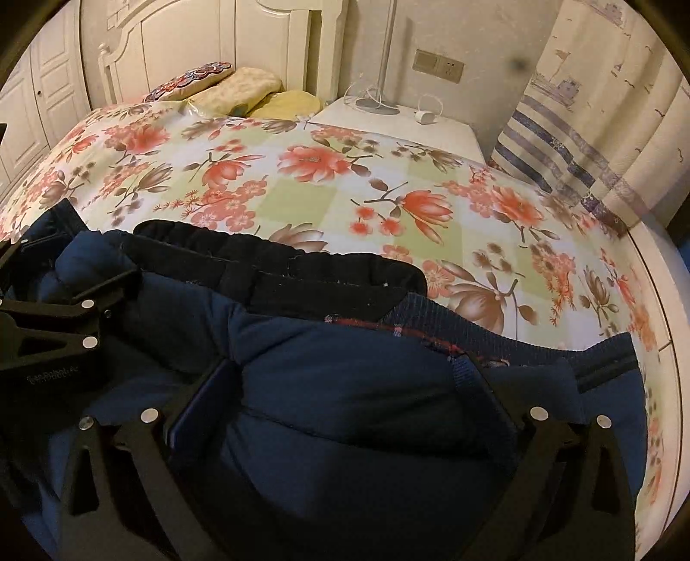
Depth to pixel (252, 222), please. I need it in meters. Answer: The camera is separated from pixel (252, 222) by 0.202 m.
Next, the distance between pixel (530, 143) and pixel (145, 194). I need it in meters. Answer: The estimated distance from pixel (145, 194) to pixel (530, 143) is 0.842 m.
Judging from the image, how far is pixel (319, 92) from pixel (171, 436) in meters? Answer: The Euclidean distance from pixel (319, 92) to pixel (171, 436) measures 1.107 m.
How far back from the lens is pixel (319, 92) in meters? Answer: The camera sees pixel (319, 92) at a depth of 0.832 m.
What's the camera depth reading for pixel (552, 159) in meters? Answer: From the look of it, pixel (552, 159) is 0.512 m from the camera.
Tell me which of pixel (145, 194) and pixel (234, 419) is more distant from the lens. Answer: When pixel (145, 194) and pixel (234, 419) are compared by camera distance, the farther is pixel (145, 194).
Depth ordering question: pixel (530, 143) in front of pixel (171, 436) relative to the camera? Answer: No.
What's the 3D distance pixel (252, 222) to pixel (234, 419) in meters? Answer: The real-world distance between pixel (252, 222) and pixel (234, 419) is approximately 0.153 m.
